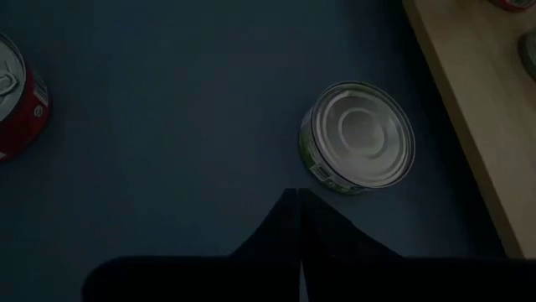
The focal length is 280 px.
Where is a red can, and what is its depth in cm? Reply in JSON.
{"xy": [25, 101], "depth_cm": 15.3}
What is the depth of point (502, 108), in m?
0.236
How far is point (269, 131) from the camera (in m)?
0.216
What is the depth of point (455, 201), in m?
0.242
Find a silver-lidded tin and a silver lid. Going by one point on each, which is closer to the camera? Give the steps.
Silver-lidded tin: at (356, 133), depth ≈ 20.0 cm
Silver lid: at (15, 72), depth ≈ 15.4 cm
Comparison: 15.4 < 20.0
Answer: silver lid
